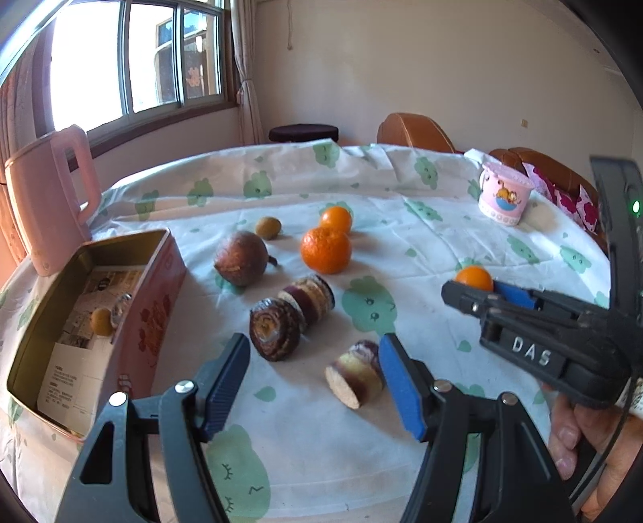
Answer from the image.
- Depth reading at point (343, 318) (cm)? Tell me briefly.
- Looking through the camera, point (343, 318) is about 18.7 cm away.
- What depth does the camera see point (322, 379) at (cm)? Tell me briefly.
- Point (322, 379) appears at a camera distance of 15.0 cm.
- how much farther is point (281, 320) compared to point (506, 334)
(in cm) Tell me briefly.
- Point (281, 320) is farther from the camera than point (506, 334) by 7.4 cm.
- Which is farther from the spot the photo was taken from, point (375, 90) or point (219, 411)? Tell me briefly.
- As for point (375, 90) and point (219, 411), the farther away is point (375, 90).
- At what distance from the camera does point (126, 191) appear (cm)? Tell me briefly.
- In camera coordinates, point (126, 191) has a depth of 31.7 cm.
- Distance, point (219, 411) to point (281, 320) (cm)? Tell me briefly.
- In the real scene, point (219, 411) and point (281, 320) are separated by 8.8 cm, point to point.
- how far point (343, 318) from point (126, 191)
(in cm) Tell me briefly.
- A straight line from point (343, 318) to point (126, 191) would be 41.3 cm long.
